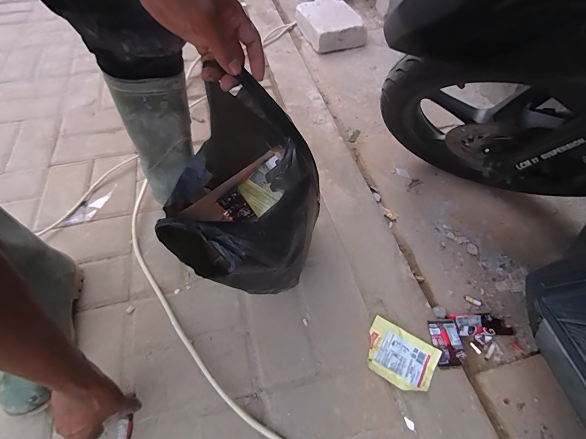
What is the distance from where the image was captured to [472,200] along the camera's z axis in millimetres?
753

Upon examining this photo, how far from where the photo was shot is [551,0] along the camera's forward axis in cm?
31.3

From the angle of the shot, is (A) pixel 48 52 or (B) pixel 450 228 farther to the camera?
(A) pixel 48 52

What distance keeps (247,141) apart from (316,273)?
297 mm

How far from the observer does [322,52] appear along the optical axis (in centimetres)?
108.7

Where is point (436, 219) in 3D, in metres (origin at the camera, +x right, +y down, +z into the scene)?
(0.330, -0.001, 0.732)

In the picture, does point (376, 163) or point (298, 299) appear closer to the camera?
point (298, 299)

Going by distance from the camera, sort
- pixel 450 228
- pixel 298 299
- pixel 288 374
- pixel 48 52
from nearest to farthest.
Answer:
pixel 288 374
pixel 298 299
pixel 450 228
pixel 48 52

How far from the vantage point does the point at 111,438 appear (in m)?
0.484

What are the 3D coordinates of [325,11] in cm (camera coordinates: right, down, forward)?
(11.8, -74.8, 113.9)

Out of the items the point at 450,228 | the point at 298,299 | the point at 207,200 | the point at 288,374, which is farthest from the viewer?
the point at 450,228

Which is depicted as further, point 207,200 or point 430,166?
point 430,166

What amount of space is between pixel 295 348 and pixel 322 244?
22.1 cm

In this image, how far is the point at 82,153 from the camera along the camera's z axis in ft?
2.662

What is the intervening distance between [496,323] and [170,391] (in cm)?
58.2

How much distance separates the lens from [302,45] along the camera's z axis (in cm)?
113.6

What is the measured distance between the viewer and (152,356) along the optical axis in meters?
0.553

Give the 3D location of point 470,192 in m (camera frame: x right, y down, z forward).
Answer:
(0.429, -0.065, 0.769)

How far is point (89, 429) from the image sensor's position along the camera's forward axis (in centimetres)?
40.4

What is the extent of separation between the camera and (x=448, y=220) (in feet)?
2.400

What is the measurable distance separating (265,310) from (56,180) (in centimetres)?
60.4

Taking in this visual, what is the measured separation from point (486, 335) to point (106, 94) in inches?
45.46
